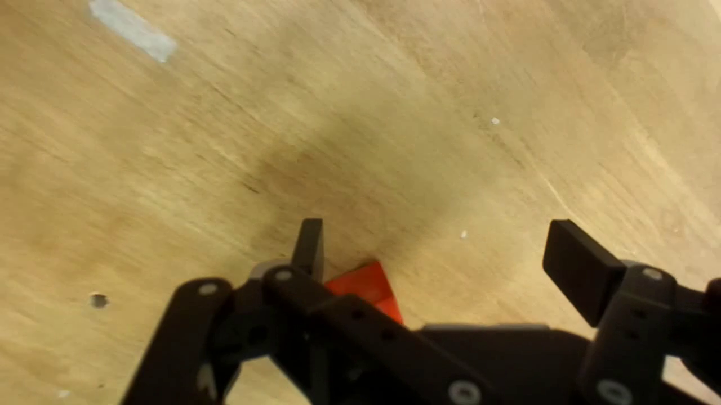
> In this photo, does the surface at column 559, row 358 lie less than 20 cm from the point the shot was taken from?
yes
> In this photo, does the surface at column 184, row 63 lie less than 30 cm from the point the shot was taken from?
yes
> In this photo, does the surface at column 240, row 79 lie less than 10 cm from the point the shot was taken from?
no
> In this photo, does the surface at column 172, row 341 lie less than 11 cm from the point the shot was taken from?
yes
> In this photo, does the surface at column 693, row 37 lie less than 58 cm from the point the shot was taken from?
yes
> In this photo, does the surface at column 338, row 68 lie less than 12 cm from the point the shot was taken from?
no
